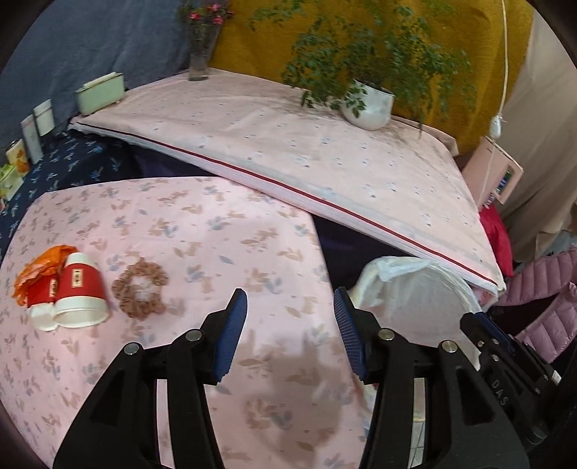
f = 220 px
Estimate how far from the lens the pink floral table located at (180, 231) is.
283 millimeters
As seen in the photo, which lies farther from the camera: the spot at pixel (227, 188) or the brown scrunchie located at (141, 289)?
the spot at pixel (227, 188)
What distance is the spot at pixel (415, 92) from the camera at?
401 millimeters
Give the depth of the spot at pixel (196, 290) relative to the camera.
235 millimeters
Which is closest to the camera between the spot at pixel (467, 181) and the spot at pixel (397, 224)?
the spot at pixel (397, 224)
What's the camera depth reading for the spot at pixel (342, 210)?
330 millimeters
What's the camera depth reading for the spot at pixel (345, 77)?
543 millimeters
